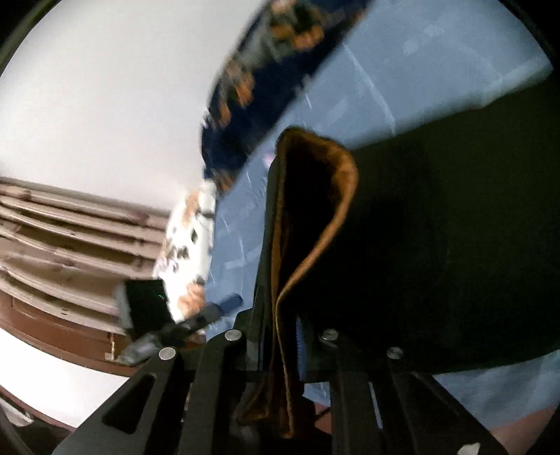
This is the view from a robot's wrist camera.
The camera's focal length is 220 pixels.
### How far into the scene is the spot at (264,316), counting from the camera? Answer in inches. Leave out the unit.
3.5

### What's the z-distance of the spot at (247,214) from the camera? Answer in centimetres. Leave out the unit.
46.8

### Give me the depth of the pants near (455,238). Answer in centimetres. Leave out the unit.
11.0

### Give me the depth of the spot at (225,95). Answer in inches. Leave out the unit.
16.5

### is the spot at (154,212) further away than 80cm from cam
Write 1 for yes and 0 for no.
1

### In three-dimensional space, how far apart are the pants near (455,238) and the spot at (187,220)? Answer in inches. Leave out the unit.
33.5

